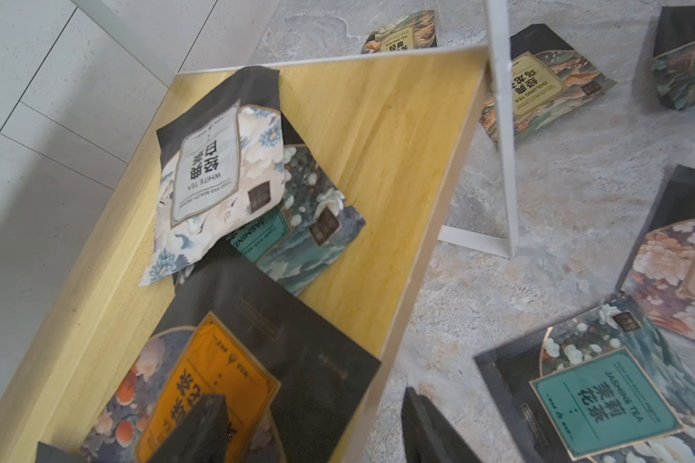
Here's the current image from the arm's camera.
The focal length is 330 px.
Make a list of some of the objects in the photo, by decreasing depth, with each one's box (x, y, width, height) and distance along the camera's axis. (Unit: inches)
- green label tea pouch: [361, 10, 76, 44], 13.5 in
- green label tea pouch: [480, 24, 135, 118], 9.9 in
- green label tea pouch: [140, 66, 146, 220], 5.6 in
- green label tea pouch: [225, 119, 140, 177], 4.2 in

